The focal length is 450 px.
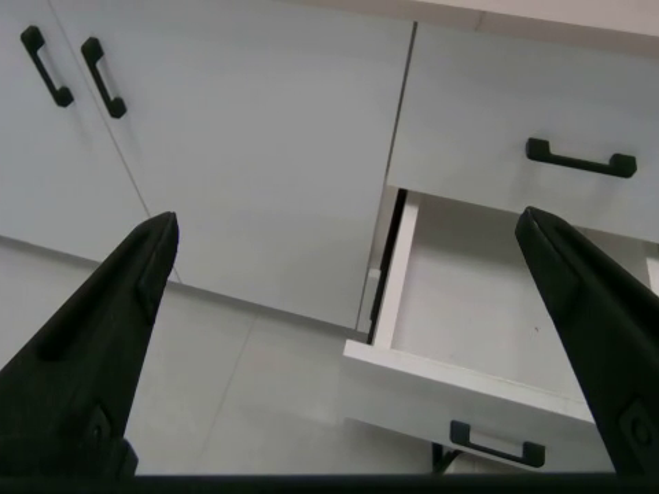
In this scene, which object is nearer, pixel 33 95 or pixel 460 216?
pixel 33 95

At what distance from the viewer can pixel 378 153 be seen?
19.91 inches

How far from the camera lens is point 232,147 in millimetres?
562

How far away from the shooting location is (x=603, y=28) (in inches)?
13.12

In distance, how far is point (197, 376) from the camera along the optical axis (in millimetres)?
934

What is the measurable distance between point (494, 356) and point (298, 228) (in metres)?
0.330

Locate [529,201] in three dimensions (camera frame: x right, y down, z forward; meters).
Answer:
(0.224, -0.052, 0.505)

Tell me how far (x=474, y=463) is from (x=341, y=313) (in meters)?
0.334

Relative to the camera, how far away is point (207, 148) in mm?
574

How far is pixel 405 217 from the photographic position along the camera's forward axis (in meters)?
0.568

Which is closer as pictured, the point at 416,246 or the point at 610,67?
the point at 610,67

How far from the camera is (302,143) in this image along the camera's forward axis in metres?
0.524

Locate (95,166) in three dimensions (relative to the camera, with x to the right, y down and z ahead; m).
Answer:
(-0.359, -0.123, 0.674)

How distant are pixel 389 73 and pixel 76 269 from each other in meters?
0.964

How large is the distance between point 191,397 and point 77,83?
0.631 m

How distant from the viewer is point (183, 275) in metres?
0.899

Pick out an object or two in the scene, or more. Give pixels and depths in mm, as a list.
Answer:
- open drawer [471, 294]: 663 mm

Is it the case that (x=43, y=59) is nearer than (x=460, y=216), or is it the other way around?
(x=43, y=59)
